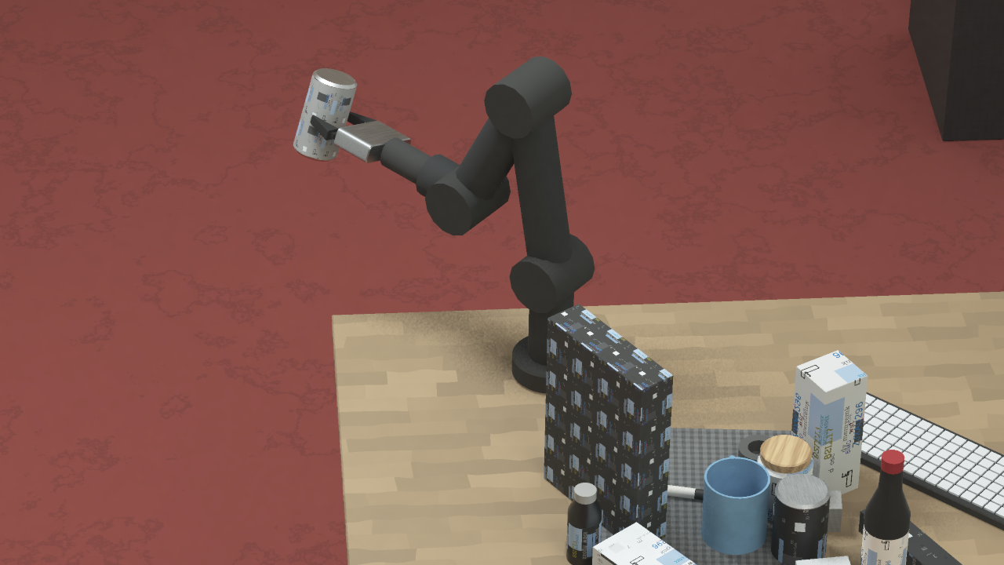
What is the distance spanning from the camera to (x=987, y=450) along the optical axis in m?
5.261

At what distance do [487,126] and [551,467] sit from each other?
0.478 m

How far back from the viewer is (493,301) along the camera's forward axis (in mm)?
6653

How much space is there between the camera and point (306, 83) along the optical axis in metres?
7.216

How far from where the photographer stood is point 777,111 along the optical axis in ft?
23.489

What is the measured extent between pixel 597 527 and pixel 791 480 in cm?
26.9

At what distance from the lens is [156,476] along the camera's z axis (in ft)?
20.486

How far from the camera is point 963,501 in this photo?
517.4cm

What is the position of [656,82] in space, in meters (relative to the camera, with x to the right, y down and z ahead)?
(0.297, -0.383, 7.234)

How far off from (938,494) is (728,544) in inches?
12.53

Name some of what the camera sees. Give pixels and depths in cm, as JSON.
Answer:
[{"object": "box", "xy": [607, 421], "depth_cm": 503.4}]

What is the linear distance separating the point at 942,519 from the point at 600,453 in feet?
1.600

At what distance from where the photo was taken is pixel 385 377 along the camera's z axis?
17.745ft

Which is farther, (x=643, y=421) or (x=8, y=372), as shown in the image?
(x=8, y=372)

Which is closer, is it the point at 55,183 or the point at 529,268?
the point at 529,268

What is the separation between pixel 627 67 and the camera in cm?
727.8

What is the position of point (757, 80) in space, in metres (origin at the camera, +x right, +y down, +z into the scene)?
(0.490, -0.388, 7.245)

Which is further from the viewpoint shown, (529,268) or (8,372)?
(8,372)
